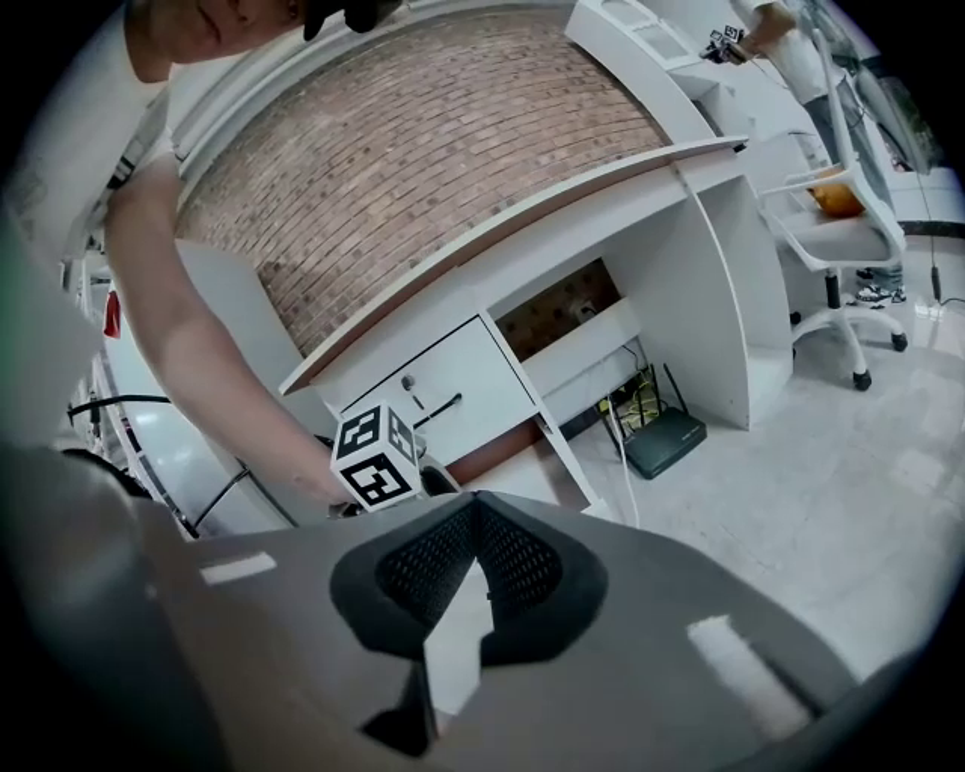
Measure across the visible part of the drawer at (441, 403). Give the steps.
Physical span ≈ 18.5 cm
Edge pixels: (413, 359), (471, 450)
Span in the image = sqrt((471 - 413)^2 + (450 - 359)^2) = 108 px
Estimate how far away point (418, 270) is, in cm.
25.6
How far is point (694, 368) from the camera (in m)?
0.532
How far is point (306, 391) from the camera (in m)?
0.723
